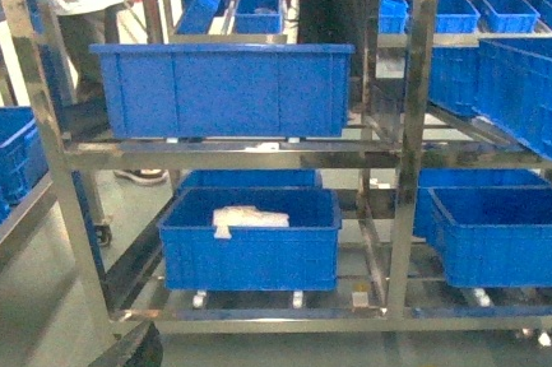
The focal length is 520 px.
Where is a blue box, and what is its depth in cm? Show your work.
Location: (165, 89)
Edge pixels: (106, 91), (348, 91)
Size in pixels = 348 - 106 = 242 px
True size ≈ 45.1 cm
Distance = focal length × true size / size in pixels = 520 × 45.1 / 242 = 96.9 cm
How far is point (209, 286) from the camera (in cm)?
124.3
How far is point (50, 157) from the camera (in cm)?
94.7
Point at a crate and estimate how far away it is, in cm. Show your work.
Location: (296, 256)
Edge pixels: (162, 239), (337, 239)
Size in pixels = 337 - 162 = 175 px
True size ≈ 40.3 cm
Distance = focal length × true size / size in pixels = 520 × 40.3 / 175 = 119.7 cm
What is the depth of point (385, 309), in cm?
118.3
